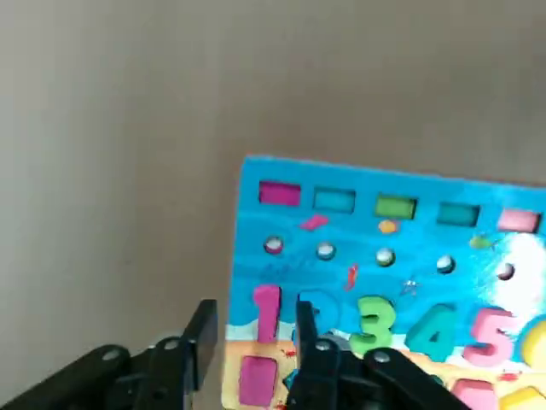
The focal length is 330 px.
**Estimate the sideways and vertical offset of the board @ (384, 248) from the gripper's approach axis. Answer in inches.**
right: 2.7, up: 1.0

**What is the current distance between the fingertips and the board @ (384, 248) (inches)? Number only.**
3.2

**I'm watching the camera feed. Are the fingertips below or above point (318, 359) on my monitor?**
above

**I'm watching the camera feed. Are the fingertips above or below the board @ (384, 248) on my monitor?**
below

